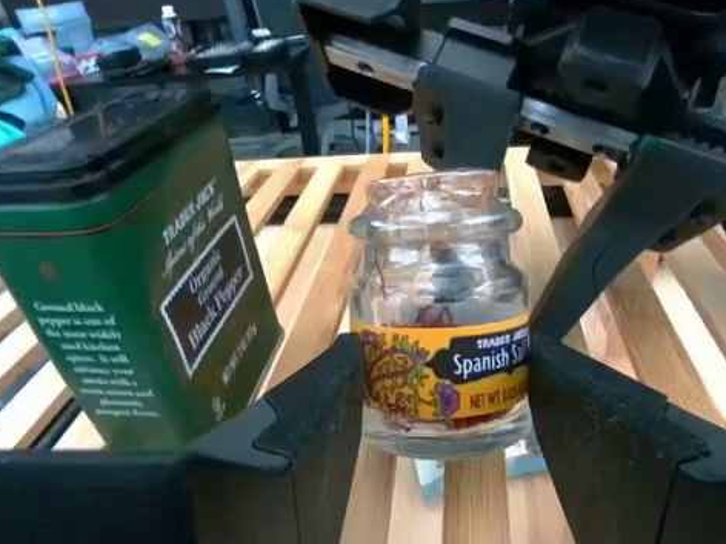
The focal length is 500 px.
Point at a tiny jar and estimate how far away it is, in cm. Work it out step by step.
Location: (439, 308)
Endpoints: (427, 173), (452, 458)
Size in the image = √((452 - 427)² + (458 - 173)²) = 286 px
True size ≈ 5.6 cm
Distance from the camera = focal length × true size / size in the image = 500 × 5.6 / 286 = 9.8 cm
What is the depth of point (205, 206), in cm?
11.5
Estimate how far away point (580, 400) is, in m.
0.075
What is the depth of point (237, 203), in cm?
13.1
